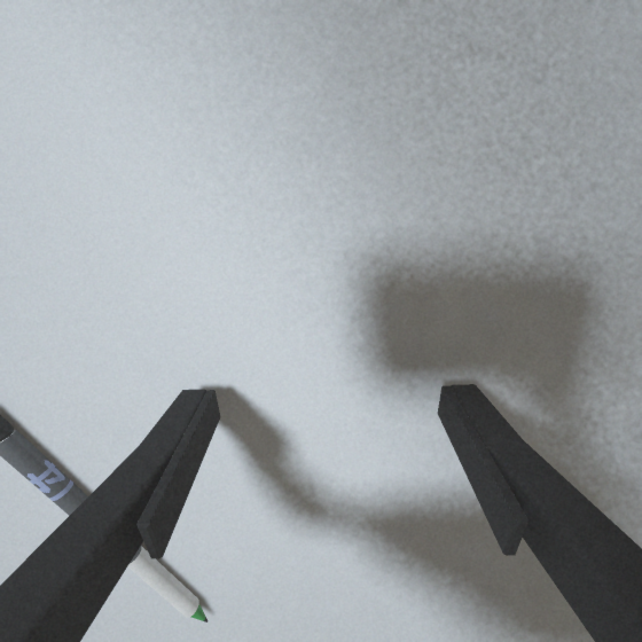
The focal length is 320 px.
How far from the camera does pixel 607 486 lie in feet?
0.390

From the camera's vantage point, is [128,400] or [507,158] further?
[128,400]

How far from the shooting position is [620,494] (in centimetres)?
12.1

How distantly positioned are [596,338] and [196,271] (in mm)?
115

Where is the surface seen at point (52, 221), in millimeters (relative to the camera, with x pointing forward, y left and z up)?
(79, 66, 24)

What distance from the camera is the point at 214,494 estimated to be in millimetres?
119

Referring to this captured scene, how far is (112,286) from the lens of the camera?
86 mm

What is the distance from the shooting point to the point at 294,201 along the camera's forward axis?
0.254ft

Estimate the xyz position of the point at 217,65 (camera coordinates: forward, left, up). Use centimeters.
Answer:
(6.7, 2.2, 5.3)

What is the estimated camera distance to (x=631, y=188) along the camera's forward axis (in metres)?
0.077

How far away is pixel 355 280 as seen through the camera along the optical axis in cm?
8.6

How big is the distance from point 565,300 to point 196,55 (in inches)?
4.22

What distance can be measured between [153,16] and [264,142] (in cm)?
3.0

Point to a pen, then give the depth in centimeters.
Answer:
(72, 498), 11.2 centimeters

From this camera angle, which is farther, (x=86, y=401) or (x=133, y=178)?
(x=86, y=401)

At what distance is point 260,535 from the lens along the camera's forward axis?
0.129m

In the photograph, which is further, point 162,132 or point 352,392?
point 352,392
